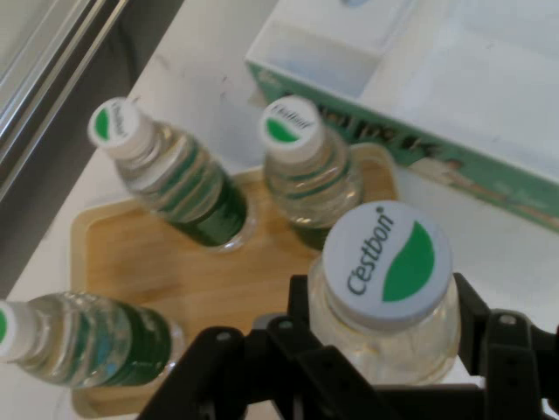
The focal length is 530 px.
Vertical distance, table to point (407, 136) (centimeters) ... 5.8
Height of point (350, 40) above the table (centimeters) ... 7.8
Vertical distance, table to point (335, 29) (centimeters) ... 7.8
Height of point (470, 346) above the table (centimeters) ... 25.6
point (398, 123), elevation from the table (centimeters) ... 7.3
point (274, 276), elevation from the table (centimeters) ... 0.0
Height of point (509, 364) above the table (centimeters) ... 30.0
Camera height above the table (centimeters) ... 42.5
